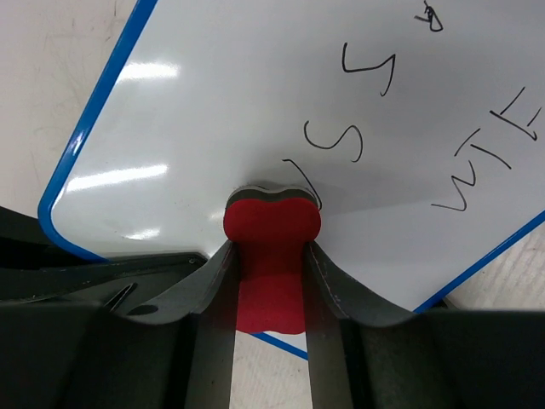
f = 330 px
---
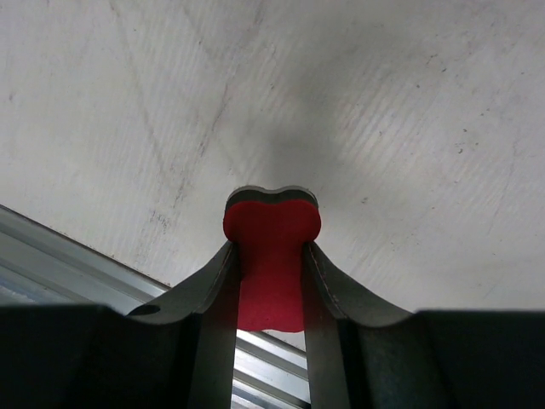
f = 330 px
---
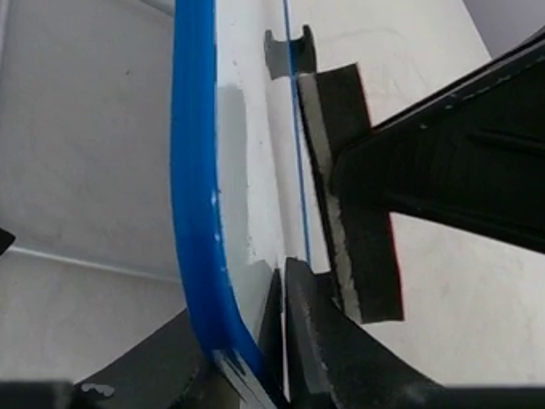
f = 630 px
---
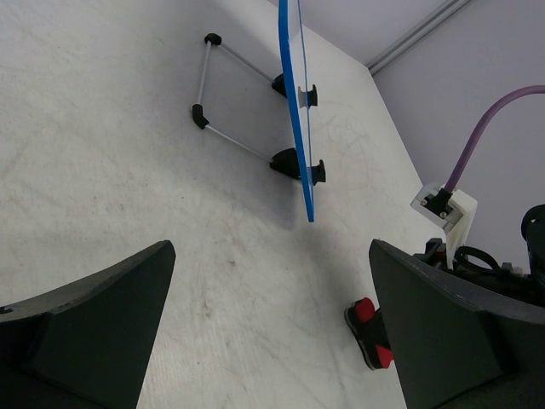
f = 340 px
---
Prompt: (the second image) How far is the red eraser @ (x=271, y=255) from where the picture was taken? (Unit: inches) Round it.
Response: About 6 inches

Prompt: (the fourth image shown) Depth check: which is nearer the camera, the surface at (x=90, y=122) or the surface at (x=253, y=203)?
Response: The surface at (x=90, y=122)

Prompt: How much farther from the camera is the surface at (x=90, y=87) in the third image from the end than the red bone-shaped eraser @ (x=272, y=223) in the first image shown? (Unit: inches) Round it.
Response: 3 inches

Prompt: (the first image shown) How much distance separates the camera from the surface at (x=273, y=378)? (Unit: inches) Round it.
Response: About 12 inches

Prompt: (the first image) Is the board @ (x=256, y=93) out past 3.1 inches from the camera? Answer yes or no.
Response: Yes

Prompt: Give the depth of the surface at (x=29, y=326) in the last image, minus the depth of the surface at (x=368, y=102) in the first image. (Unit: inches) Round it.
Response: -3 inches

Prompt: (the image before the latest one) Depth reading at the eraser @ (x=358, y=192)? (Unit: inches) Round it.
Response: About 6 inches

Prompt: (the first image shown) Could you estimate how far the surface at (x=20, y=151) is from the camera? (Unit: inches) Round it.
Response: About 17 inches

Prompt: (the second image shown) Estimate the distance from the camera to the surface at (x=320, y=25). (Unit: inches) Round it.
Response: About 7 inches

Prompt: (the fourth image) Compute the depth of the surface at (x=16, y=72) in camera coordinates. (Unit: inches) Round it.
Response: About 9 inches

